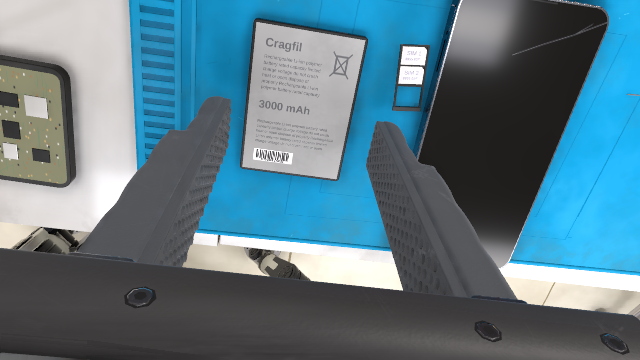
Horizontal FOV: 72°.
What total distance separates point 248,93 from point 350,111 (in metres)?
0.053

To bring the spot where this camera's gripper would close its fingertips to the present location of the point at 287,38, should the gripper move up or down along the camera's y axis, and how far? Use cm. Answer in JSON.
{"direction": "up", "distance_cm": 4.6}

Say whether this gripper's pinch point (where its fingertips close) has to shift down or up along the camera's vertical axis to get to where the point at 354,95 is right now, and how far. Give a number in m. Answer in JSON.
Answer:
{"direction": "up", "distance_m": 0.022}

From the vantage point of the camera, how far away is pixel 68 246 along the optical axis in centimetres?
71.1

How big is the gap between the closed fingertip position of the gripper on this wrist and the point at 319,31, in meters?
0.050

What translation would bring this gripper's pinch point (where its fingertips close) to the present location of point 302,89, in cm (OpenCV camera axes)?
(0.0, -2.4, 1.7)

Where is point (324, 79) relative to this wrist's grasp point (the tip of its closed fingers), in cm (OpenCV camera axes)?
(1.1, -2.9, 1.5)

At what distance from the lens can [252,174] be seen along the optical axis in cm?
25.0

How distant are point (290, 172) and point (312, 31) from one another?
77 millimetres

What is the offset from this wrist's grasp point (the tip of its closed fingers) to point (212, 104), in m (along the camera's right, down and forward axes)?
(-0.036, -0.010, -0.022)

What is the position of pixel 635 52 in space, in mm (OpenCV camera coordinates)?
(162, -66, 226)

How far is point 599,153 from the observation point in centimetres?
25.2

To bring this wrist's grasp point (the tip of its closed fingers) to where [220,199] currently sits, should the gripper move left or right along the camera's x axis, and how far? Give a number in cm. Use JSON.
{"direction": "left", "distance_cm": 4.9}

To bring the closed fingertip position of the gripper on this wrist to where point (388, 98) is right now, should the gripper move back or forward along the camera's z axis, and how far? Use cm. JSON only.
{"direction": "forward", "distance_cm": 2.5}

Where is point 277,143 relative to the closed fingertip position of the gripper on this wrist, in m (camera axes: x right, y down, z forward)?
(-0.014, 0.002, 0.030)

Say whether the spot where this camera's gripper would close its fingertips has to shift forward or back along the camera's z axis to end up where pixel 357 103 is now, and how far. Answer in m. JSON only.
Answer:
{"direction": "forward", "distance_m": 0.026}

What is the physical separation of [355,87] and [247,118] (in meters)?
0.058

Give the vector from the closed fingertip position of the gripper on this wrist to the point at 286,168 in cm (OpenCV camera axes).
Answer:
(-1.0, 1.5, 3.7)

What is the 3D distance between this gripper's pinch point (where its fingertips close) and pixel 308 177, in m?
0.045

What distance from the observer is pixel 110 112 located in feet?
0.764
